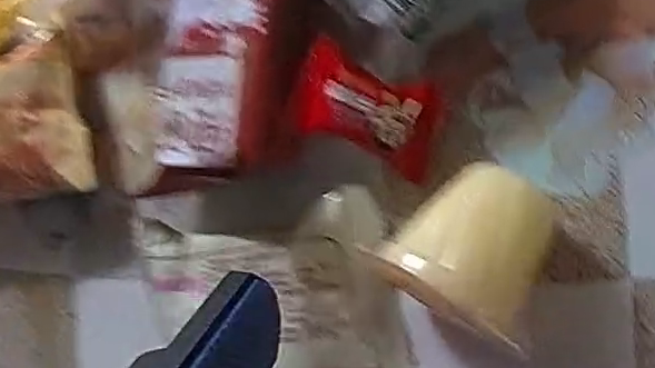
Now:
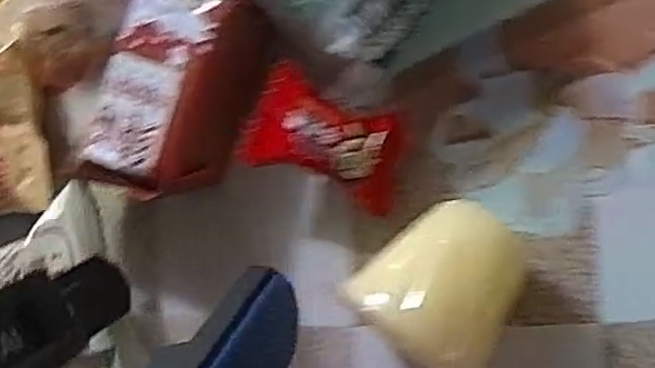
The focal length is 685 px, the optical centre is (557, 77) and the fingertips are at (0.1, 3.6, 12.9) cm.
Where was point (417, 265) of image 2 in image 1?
[450, 228]
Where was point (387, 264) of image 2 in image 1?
[422, 227]
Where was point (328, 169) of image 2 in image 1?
[366, 137]
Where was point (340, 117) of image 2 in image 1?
[377, 87]
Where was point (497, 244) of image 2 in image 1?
[526, 205]
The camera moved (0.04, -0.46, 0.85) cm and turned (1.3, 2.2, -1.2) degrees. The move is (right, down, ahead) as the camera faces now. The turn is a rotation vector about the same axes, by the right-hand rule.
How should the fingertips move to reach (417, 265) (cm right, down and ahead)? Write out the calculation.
Same point in image 1: (450, 228)
Lens distortion: too large to triangulate
Depth by eye ≈ 14.5 cm
Right of the camera ≈ -3.1 cm
Down from the camera ≈ 4.2 cm
From the fingertips = (right, down, depth) - fingertips = (-3.1, 4.2, 14.5) - (0.1, 3.6, 12.9) = (-3.2, 0.6, 1.6) cm
If I closed now, would that point be between the fingertips? maybe
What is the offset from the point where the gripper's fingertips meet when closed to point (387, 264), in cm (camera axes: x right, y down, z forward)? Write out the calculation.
Same point in image 1: (422, 227)
Lens distortion: too large to triangulate
Depth by eye ≈ 14.5 cm
Right of the camera ≈ -3.8 cm
Down from the camera ≈ 4.1 cm
From the fingertips = (right, down, depth) - fingertips = (-3.8, 4.1, 14.5) - (0.1, 3.6, 12.9) = (-3.9, 0.5, 1.6) cm
If I closed now, would that point be between the fingertips? maybe
